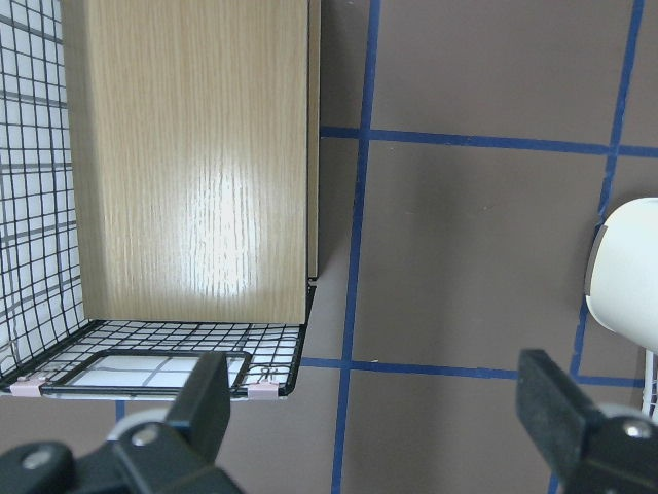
<question>Could you estimate how far the spot at pixel (202, 184) is from the camera?
A) 11.1 cm
B) 39.1 cm
C) 20.8 cm</question>
<answer>B)</answer>
<question>Q: distance between the spot at pixel (446, 328) and the spot at pixel (202, 184)?
A) 56.7 cm
B) 80.4 cm
C) 28.2 cm
D) 40.0 cm</question>
<answer>C)</answer>
<question>How far back from the lens is the spot at pixel (242, 203)?
A) 19.7 cm
B) 79.5 cm
C) 39.6 cm
D) 9.8 cm</question>
<answer>C)</answer>
<question>Quick one: depth of the spot at pixel (178, 131)?
A) 38.5 cm
B) 24.8 cm</question>
<answer>A)</answer>
<question>Compute the depth of the spot at pixel (146, 179) in camera coordinates.
A) 24.9 cm
B) 61.6 cm
C) 39.2 cm</question>
<answer>C)</answer>
<question>How far off is the spot at pixel (385, 101) from the spot at pixel (276, 409)?
A) 33.5 cm
B) 22.4 cm</question>
<answer>A)</answer>
<question>What is the depth value of the spot at pixel (276, 409)?
A) 30.0 cm
B) 50.3 cm</question>
<answer>B)</answer>
